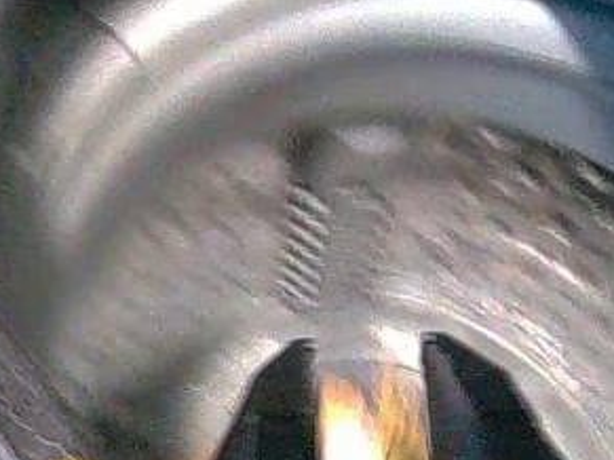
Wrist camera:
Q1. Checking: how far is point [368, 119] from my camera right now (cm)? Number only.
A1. 47.9

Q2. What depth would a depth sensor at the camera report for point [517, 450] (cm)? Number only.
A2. 8.2

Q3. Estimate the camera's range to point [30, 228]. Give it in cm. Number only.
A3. 35.1

